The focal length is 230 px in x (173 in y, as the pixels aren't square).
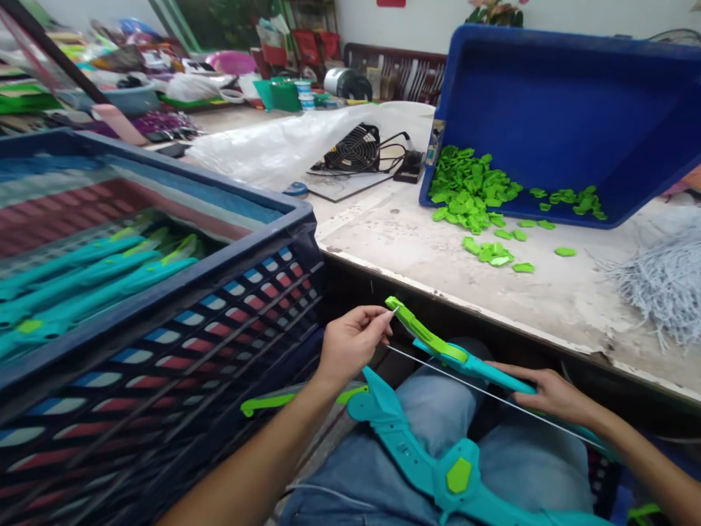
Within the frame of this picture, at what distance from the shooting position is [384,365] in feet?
3.02

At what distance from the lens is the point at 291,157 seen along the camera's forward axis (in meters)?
0.55

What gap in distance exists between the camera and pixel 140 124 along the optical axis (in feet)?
3.00

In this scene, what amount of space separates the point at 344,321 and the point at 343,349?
0.04m

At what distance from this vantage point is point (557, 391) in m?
0.25

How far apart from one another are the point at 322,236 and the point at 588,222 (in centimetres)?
61.5

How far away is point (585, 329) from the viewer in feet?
0.93

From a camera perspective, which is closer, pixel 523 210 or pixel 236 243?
pixel 236 243

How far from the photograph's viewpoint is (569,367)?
476 millimetres

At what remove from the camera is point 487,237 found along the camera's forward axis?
44.6cm

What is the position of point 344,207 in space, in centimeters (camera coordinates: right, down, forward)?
(-0.8, -17.4, 56.5)

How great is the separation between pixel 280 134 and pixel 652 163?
81.0 cm

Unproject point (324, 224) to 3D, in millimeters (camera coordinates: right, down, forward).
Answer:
(-50, -109, 523)

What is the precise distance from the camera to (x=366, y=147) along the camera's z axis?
610mm

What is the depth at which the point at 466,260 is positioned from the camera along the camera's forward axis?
40.8 cm

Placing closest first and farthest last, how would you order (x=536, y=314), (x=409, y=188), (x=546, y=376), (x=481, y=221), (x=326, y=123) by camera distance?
(x=546, y=376)
(x=536, y=314)
(x=481, y=221)
(x=326, y=123)
(x=409, y=188)

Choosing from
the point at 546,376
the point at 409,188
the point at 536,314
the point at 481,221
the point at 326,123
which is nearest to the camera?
the point at 546,376

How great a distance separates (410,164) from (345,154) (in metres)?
0.18

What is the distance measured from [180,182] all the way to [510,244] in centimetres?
64.2

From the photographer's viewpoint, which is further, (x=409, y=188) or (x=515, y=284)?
(x=409, y=188)

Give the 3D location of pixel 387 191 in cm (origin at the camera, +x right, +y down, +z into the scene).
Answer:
(9.9, -24.7, 60.1)

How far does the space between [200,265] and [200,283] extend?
0.079ft

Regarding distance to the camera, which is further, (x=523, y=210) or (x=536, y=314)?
(x=523, y=210)
